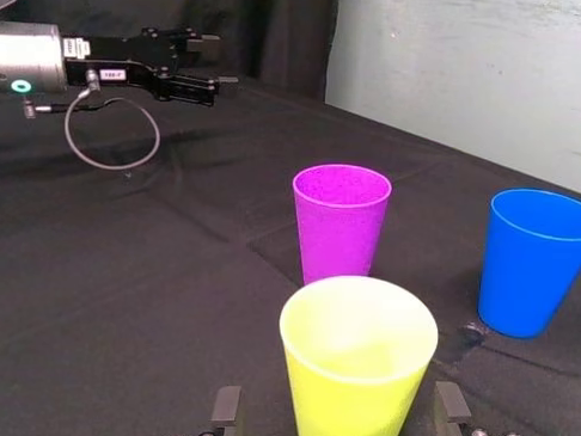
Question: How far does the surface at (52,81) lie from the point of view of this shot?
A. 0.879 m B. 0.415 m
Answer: B

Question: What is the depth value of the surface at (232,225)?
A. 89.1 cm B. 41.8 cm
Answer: B

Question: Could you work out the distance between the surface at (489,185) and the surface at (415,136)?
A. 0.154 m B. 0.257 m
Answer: A

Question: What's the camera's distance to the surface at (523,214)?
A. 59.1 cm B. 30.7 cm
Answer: B

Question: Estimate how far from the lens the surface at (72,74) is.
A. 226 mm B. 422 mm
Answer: B

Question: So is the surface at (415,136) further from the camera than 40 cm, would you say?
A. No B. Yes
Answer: B

